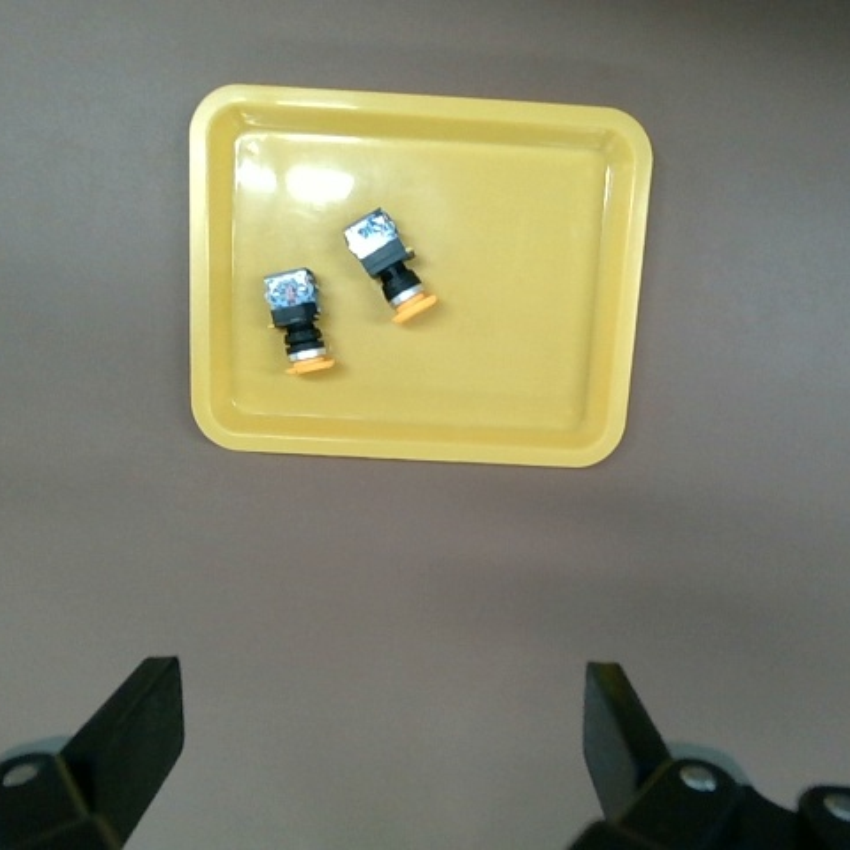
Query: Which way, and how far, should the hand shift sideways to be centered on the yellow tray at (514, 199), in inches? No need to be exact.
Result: 3 to the right
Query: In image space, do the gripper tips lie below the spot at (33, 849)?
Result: no
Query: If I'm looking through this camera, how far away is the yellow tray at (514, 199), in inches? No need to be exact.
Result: 21
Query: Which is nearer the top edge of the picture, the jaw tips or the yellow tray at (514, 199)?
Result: the yellow tray at (514, 199)
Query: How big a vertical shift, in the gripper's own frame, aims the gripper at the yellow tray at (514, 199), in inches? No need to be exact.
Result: 8 up
